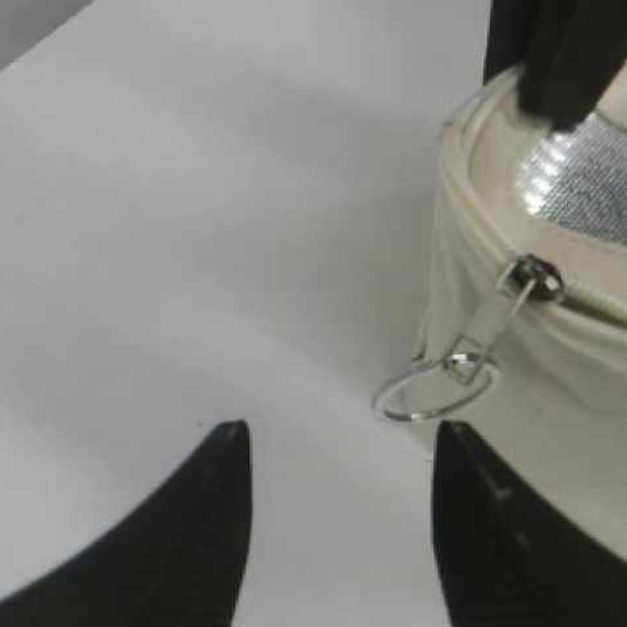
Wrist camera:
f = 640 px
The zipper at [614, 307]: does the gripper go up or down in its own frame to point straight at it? Move the gripper up.
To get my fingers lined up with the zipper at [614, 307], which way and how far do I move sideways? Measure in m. 0.054 m right, more or less.
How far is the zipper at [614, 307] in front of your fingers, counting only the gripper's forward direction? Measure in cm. Still 2.0 cm.
